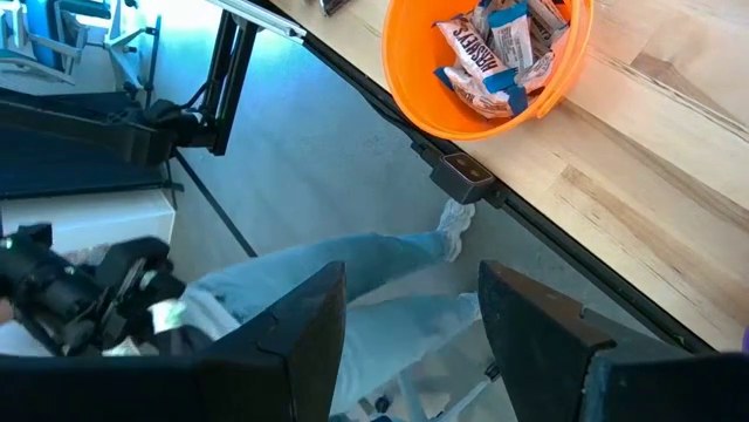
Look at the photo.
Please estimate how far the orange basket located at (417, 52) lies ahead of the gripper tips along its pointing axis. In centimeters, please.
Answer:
Only counting the approach direction, the orange basket is forward of the fingertip plane by 26.2 cm.
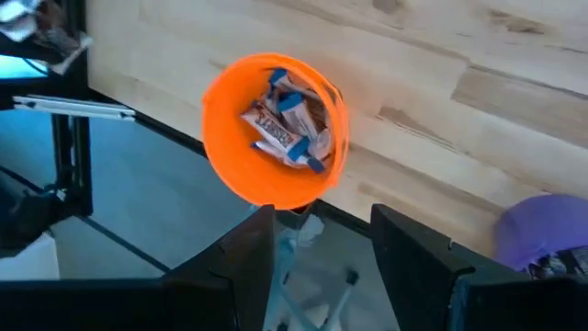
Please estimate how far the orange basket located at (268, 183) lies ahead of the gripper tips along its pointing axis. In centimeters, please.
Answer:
Only counting the approach direction, the orange basket is forward of the fingertip plane by 21.6 cm.
